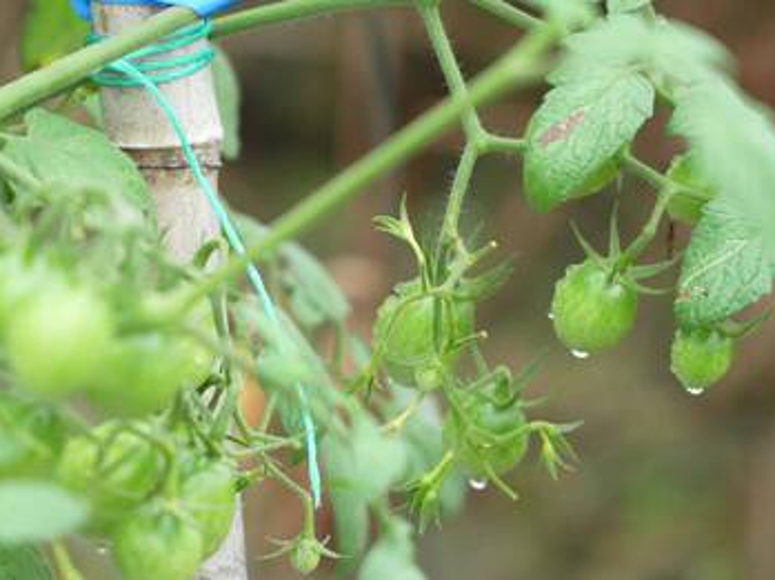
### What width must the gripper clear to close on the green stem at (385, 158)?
0.006 m

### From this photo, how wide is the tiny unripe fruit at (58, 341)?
0.029 m

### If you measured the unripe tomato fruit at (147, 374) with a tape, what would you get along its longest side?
0.032 m

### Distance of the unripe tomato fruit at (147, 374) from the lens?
0.707 m

